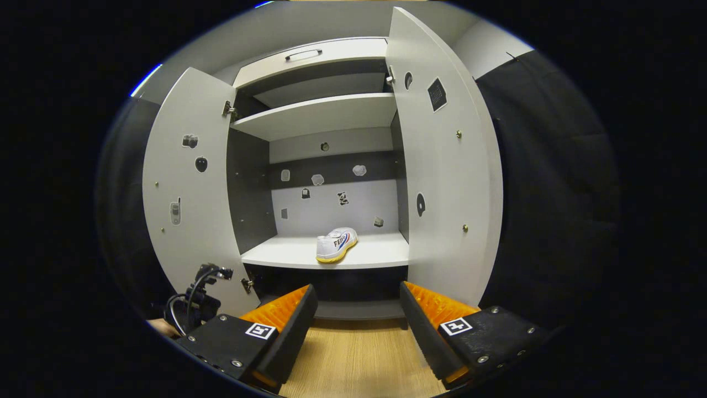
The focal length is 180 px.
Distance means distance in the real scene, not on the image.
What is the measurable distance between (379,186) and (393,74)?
46.3 centimetres

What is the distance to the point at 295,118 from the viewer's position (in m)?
0.477

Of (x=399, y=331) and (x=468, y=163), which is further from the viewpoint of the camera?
(x=399, y=331)

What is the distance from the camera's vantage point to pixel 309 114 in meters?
0.463

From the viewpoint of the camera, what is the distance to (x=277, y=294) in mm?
507

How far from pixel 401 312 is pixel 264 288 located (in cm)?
47.6

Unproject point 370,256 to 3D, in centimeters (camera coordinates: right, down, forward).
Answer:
(4.2, 15.8, 44.0)

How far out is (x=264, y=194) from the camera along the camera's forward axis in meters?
0.630

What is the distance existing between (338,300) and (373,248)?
9.24 inches

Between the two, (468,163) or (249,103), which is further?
(249,103)

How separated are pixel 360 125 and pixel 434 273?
1.986ft

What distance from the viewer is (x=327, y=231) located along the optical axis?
2.317 ft

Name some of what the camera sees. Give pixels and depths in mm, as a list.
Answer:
- cabinet [320, 115]: 483 mm

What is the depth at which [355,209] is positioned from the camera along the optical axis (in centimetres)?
69.1

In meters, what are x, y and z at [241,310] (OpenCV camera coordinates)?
(-0.329, 0.350, 0.336)

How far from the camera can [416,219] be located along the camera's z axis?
32.5 cm

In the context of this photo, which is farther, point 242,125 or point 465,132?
point 242,125

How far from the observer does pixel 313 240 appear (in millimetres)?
618
